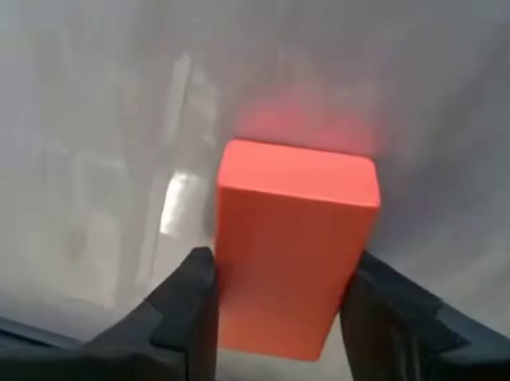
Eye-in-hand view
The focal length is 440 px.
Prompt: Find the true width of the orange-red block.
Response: The orange-red block: about 2.7 centimetres.

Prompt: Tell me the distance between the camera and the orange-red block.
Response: It's roughly 7.6 centimetres from the lens.

